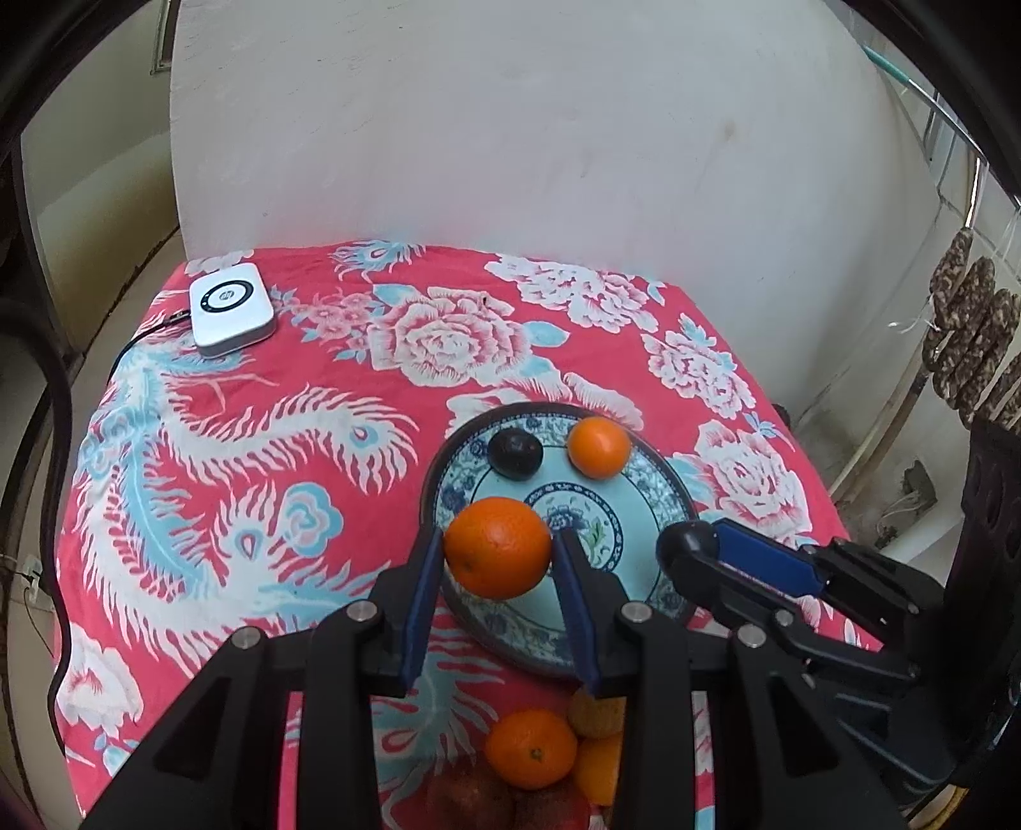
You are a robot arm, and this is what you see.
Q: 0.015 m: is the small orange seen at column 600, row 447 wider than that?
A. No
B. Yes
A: B. Yes
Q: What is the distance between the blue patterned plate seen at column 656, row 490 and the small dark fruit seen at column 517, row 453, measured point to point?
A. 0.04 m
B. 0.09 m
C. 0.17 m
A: B. 0.09 m
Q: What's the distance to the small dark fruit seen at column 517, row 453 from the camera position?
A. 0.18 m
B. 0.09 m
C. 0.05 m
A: A. 0.18 m
